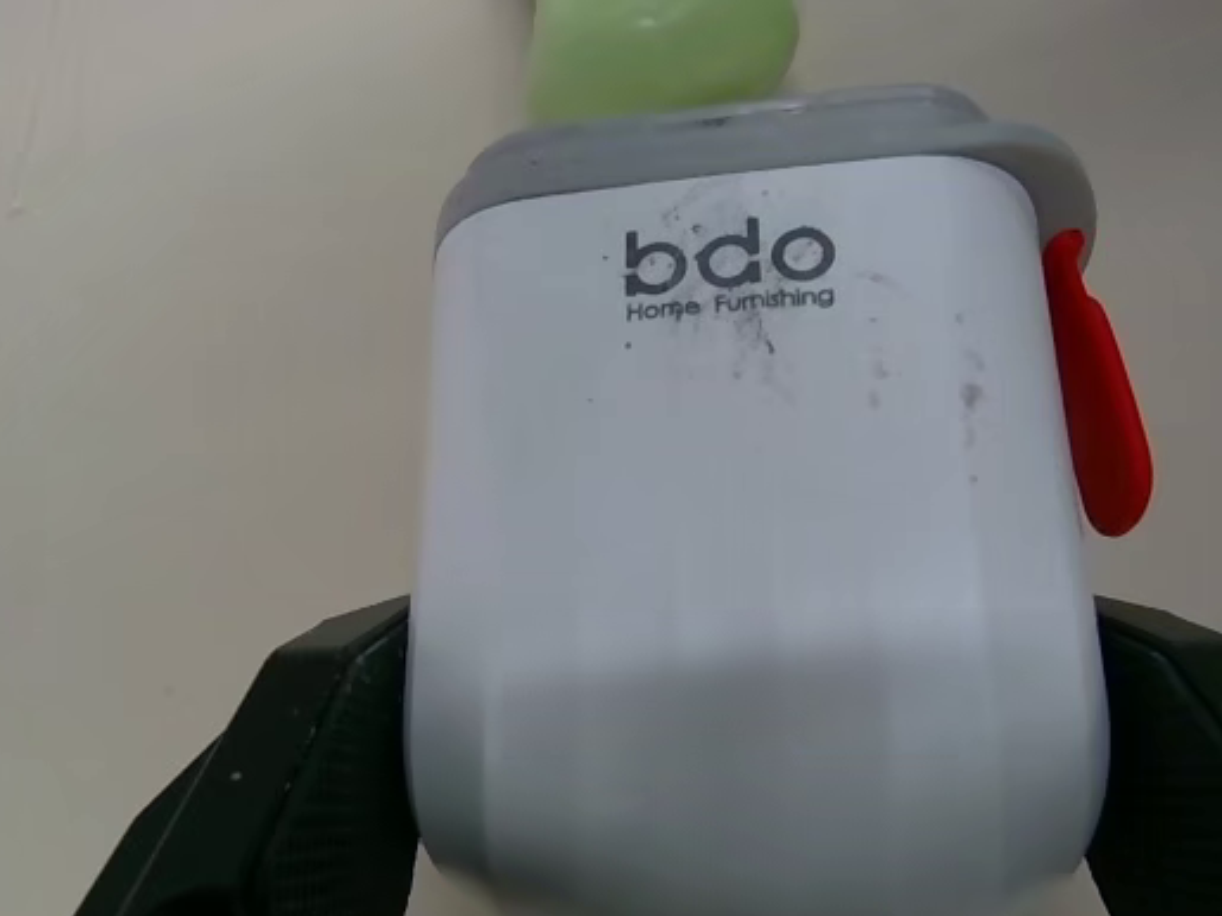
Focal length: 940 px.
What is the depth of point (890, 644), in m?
0.073
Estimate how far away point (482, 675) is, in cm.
7.7
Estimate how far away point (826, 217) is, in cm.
8.6
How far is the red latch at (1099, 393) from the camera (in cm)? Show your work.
Real span ≈ 3.4 cm
Edge pixels: (1070, 232), (1125, 533)
Span in the image = sqrt((1125 - 1070)^2 + (533 - 232)^2) = 306 px
Distance from the camera = focal length * real span / span in the image = 940 * 3.4 / 306 = 10.4 cm
